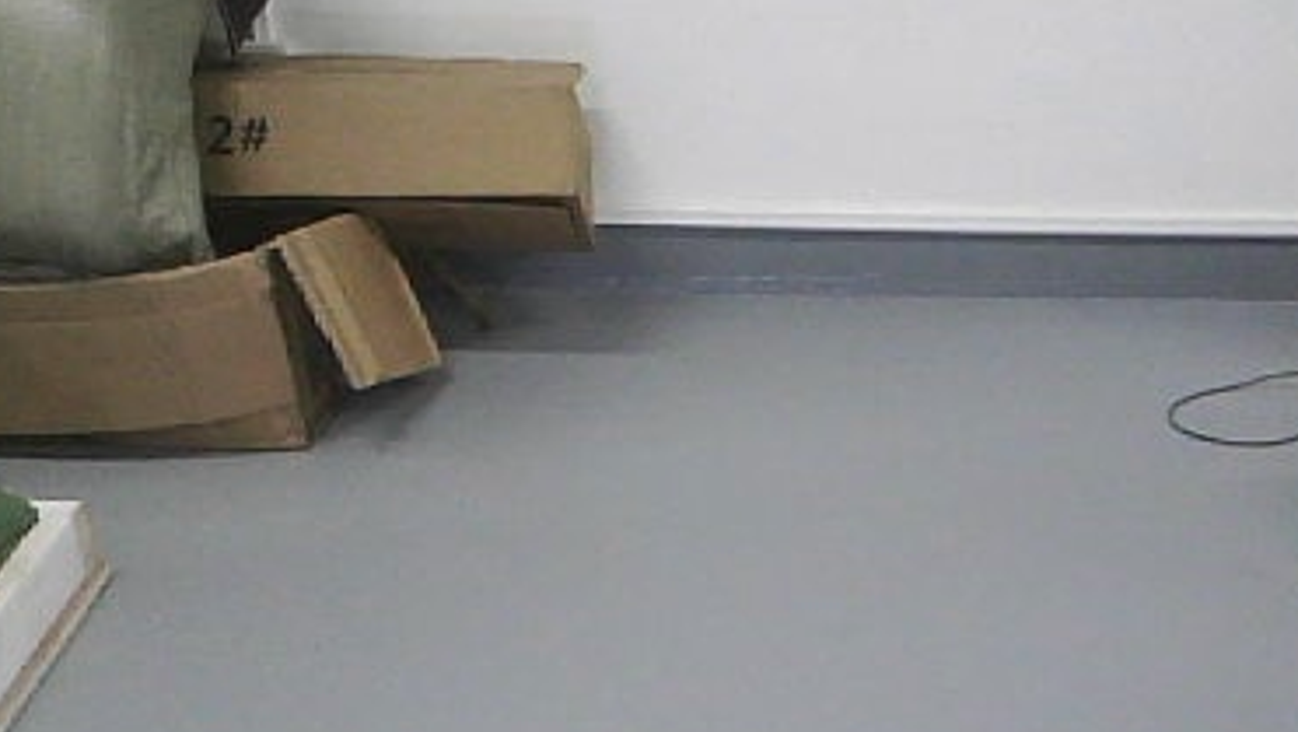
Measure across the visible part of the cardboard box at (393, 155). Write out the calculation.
Real size ≈ 24.1 cm
Opposite edges: (391, 235), (396, 60)
Size in pixels = √((396 - 391)² + (235 - 60)²) = 175 px
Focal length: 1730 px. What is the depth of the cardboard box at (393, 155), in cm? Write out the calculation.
Distance = focal length × real size / size in pixels = 1730 × 24.1 / 175 = 238.2 cm
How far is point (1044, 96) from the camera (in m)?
2.57
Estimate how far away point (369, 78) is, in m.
2.35
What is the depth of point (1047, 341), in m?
2.59
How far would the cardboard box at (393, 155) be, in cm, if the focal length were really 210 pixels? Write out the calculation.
Distance = focal length × real size / size in pixels = 210 × 24.1 / 175 = 28.9 cm
